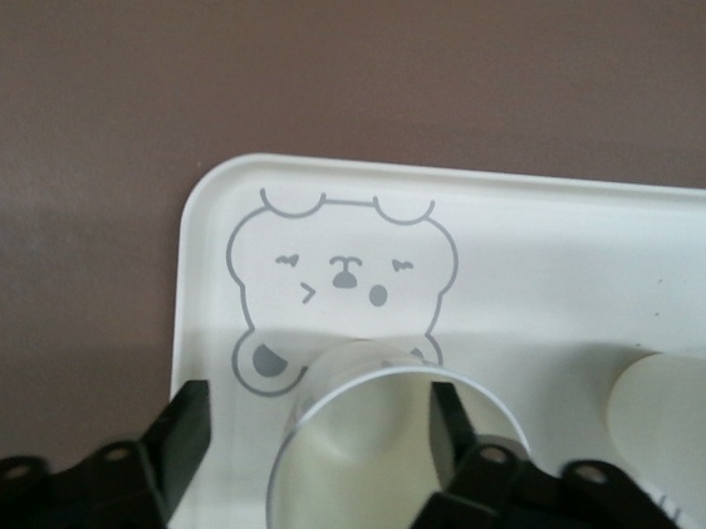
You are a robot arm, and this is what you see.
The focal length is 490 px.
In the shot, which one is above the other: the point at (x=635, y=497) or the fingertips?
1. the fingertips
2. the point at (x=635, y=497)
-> 1.
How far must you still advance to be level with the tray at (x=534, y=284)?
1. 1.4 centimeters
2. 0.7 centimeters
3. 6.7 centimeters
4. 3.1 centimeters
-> 3.
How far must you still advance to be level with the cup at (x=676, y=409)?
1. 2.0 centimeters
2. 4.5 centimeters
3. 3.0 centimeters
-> 3.
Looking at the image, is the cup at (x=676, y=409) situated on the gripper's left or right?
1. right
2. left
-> 1.
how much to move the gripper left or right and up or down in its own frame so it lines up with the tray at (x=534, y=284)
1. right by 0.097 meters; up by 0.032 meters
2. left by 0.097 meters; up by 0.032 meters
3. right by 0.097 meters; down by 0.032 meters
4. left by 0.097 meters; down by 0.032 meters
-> 1.
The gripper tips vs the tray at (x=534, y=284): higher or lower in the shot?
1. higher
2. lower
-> 2.
